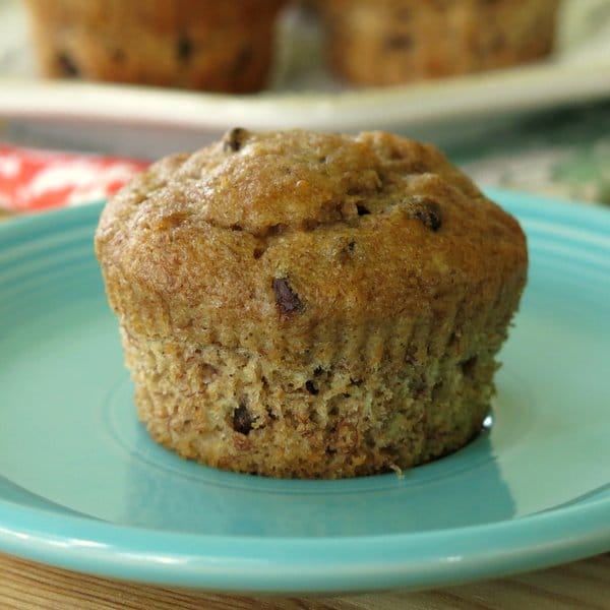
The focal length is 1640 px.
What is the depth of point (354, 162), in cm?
28.7
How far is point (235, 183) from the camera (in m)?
0.279
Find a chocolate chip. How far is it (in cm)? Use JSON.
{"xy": [286, 297], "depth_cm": 26.5}
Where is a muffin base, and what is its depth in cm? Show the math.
Location: (314, 404)
Endpoints: (137, 407), (488, 401)
Size in pixels = √((488 - 137)² + (407 - 401)²) = 351 px
True size ≈ 5.9 cm
Distance = focal length × true size / size in pixels = 1640 × 5.9 / 351 = 27.6 cm
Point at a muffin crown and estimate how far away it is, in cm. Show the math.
Location: (307, 232)
Endpoints: (97, 235), (521, 232)
Size in pixels = √((521 - 97)² + (235 - 232)²) = 424 px
True size ≈ 7.1 cm
Distance = focal length × true size / size in pixels = 1640 × 7.1 / 424 = 27.5 cm
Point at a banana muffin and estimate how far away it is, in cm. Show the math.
Location: (312, 302)
Endpoints: (108, 287), (510, 314)
Size in pixels = √((510 - 108)² + (314 - 287)²) = 403 px
True size ≈ 6.8 cm
Distance = focal length × true size / size in pixels = 1640 × 6.8 / 403 = 27.7 cm
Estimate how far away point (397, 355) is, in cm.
27.3
